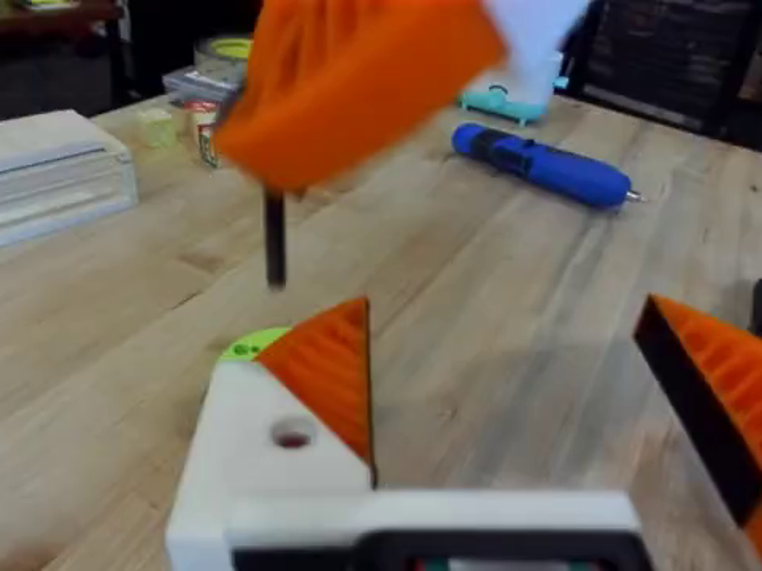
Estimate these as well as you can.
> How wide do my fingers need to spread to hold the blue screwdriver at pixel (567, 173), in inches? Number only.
1.6
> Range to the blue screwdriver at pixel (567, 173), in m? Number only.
0.615
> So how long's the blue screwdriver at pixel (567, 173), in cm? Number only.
22.1
